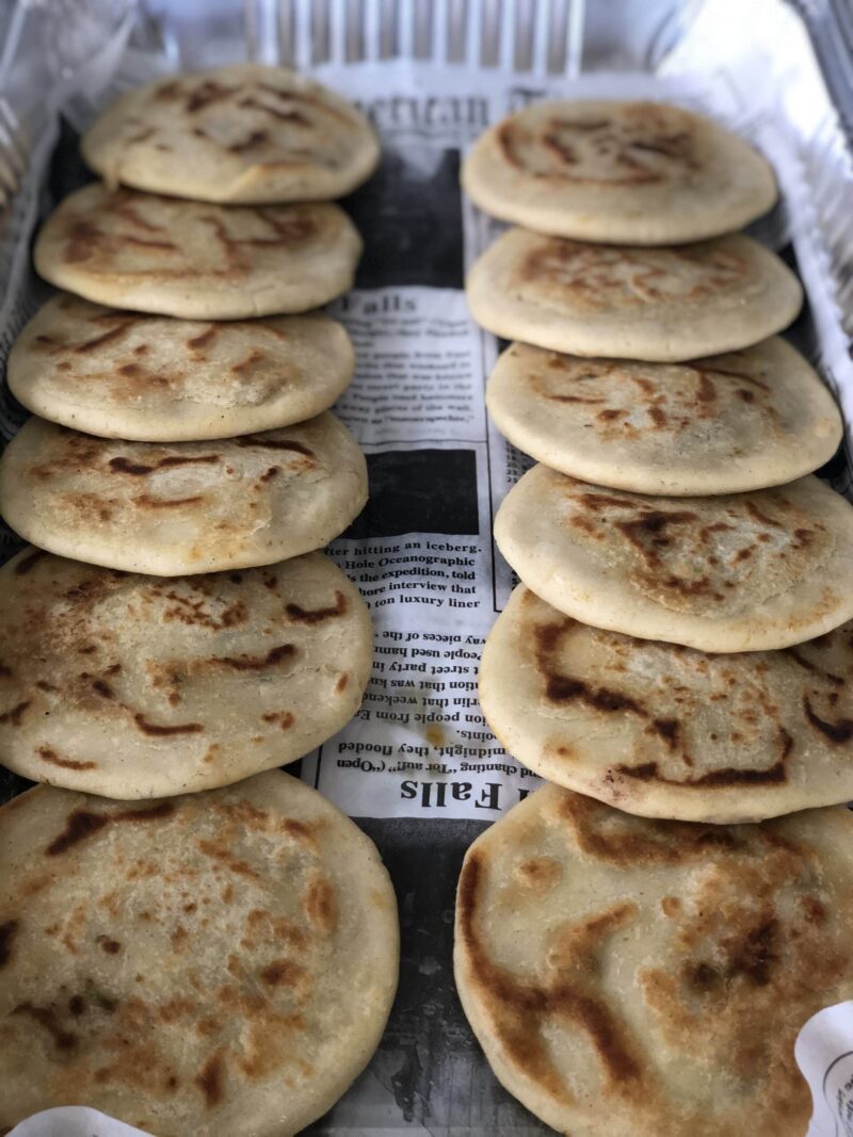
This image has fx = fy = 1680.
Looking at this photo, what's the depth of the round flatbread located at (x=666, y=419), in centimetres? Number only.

58.2

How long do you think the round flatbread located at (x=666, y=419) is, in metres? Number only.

0.123

